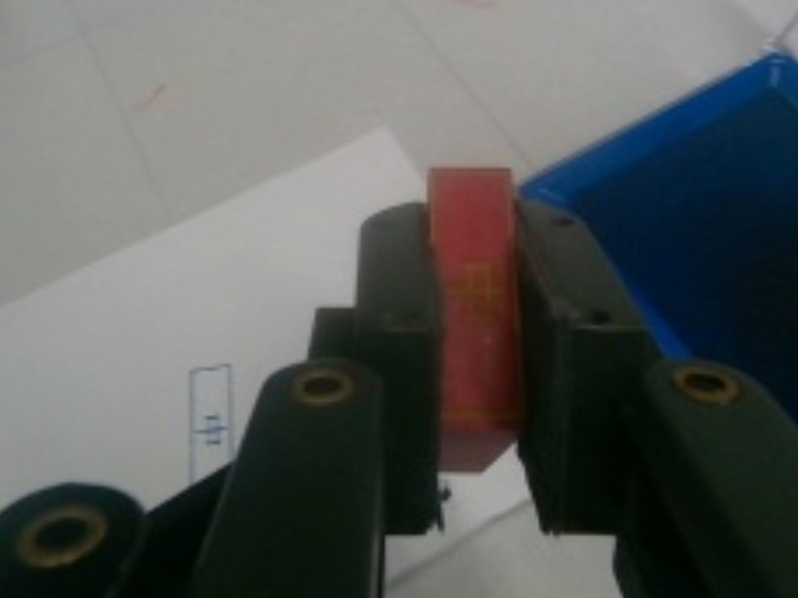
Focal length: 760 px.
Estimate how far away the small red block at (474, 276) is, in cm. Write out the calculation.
Real size ≈ 4.0 cm
Endpoints: (470, 168), (482, 468)
Size in pixels = √((482 - 470)² + (468 - 168)²) = 300 px
Distance from the camera = focal length × real size / size in pixels = 760 × 4.0 / 300 = 10.1 cm
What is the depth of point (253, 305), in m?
0.190
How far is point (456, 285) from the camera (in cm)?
9.4
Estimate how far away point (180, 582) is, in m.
0.062
